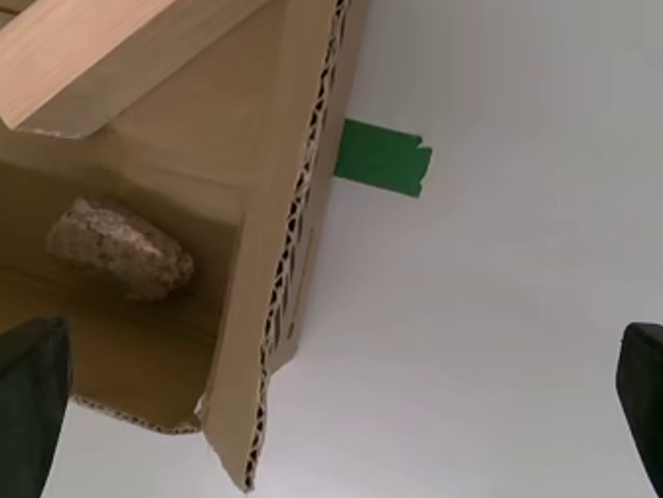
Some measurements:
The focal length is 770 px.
**I'd like the distance from the camera to pixel (598, 465). (Unit: millimetres)**
327 mm

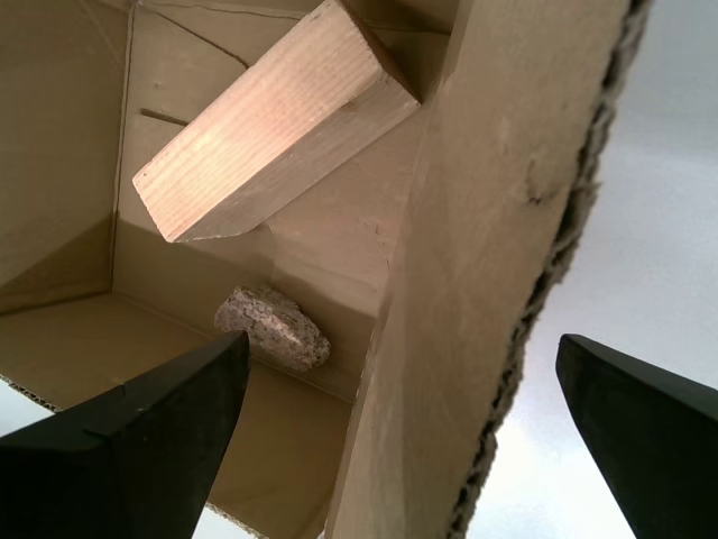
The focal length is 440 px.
**I'd like the distance from the camera to pixel (279, 35). (Unit: millimetres)**
231 mm

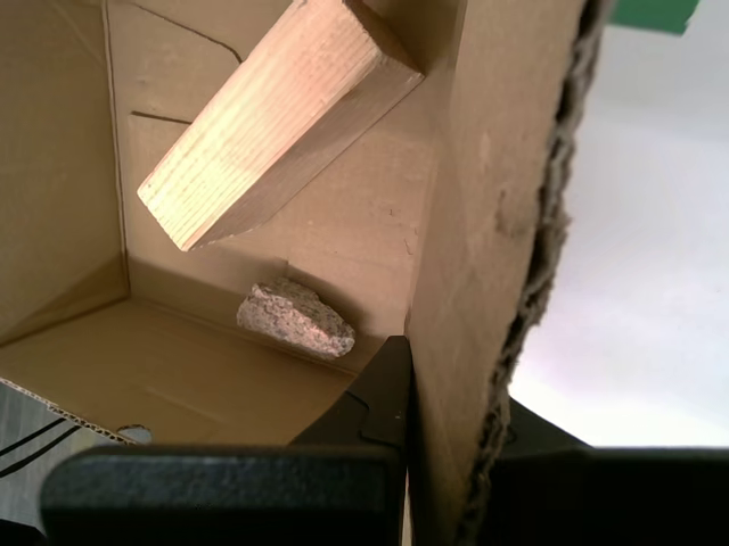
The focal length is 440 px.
**I'd like the distance from the camera to pixel (231, 55). (Unit: millimetres)**
232 mm

